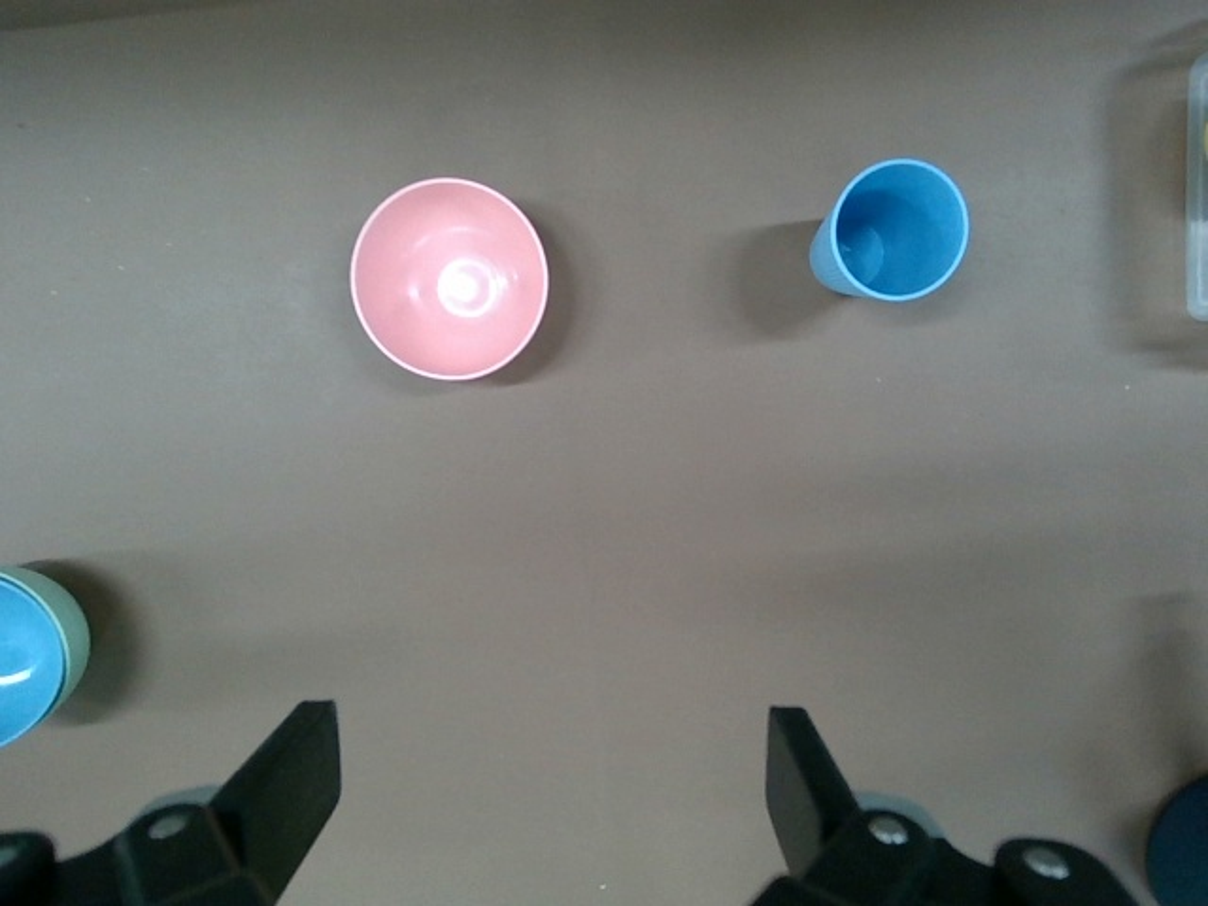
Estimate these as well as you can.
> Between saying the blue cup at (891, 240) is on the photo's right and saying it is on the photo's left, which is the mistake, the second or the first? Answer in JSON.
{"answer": "the second"}
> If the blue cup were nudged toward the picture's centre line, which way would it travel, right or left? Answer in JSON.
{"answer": "left"}
